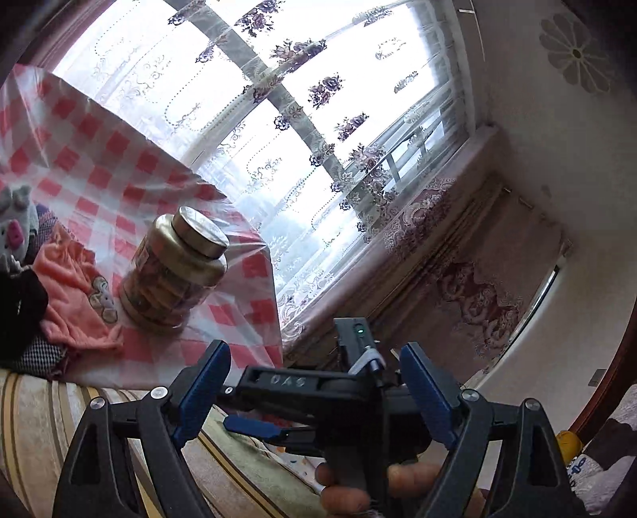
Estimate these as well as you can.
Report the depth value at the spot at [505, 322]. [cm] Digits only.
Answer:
147.4
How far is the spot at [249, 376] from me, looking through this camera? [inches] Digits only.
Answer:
5.6
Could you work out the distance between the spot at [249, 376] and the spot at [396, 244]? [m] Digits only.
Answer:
1.276
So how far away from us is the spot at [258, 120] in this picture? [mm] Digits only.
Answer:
743
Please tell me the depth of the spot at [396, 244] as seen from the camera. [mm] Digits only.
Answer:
1294
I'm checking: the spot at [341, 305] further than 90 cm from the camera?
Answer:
yep
